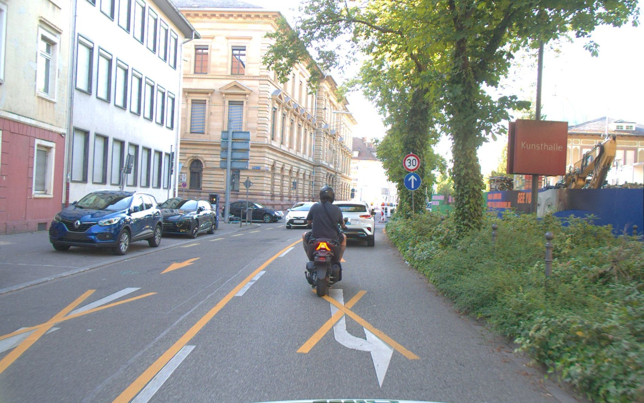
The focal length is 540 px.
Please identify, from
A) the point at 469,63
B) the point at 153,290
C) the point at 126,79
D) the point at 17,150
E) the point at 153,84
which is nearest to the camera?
the point at 153,290

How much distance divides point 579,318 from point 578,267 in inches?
93.3

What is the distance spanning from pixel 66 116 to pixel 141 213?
7.21 metres

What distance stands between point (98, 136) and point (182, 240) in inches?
274

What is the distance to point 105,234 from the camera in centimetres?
1371

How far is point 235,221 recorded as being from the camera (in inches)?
1304

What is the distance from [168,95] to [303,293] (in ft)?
84.2

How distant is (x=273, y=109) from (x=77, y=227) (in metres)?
35.3

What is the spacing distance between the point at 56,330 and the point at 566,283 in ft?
19.8

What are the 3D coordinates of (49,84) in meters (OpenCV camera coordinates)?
(-10.00, -3.91, 19.45)

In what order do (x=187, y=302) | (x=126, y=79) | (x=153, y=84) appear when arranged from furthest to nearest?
(x=153, y=84) > (x=126, y=79) > (x=187, y=302)

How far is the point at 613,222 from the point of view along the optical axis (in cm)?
1470

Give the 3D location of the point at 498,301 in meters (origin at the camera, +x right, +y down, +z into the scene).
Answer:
(2.17, 1.24, 6.87)

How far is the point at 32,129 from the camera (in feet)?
58.8

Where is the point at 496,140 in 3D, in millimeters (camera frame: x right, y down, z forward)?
(3666, -1185, 11761)

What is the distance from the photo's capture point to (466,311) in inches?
290

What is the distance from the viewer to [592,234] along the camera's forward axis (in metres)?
12.2

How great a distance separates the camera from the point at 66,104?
66.6 feet

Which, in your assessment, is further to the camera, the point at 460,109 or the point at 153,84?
the point at 153,84

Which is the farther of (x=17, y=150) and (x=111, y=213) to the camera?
(x=17, y=150)

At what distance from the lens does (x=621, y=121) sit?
63.1m

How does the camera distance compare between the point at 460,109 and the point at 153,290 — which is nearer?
the point at 153,290

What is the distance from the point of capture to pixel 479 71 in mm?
11216
